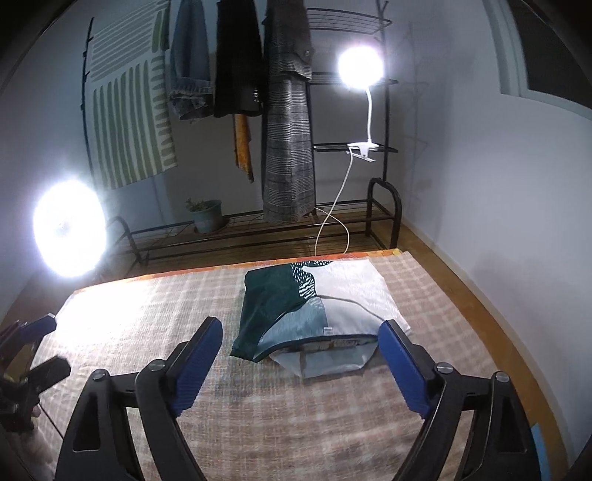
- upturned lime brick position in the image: no upturned lime brick in this image
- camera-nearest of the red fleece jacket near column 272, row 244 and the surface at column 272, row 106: red fleece jacket not found
